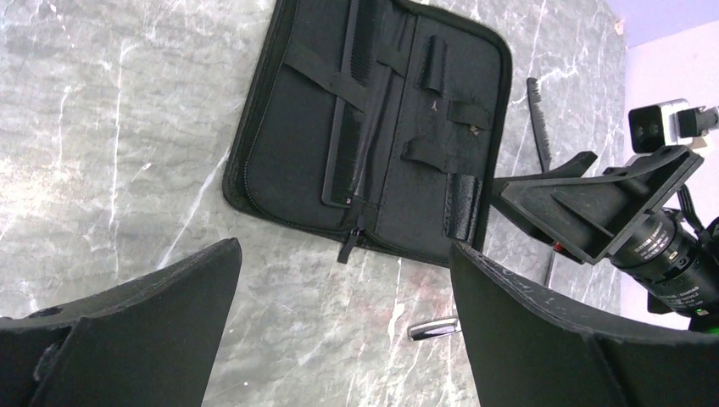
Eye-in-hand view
distance from camera to the point at (x=154, y=100)	0.201 metres
the point at (x=27, y=299) z-depth	0.165 metres
shallower of the point at (x=108, y=137) and the point at (x=323, y=139)	the point at (x=108, y=137)
the point at (x=261, y=319) distance from lens	0.236 metres
the point at (x=676, y=257) depth value	0.284 metres
the point at (x=305, y=78) depth (from camera)	0.251 metres
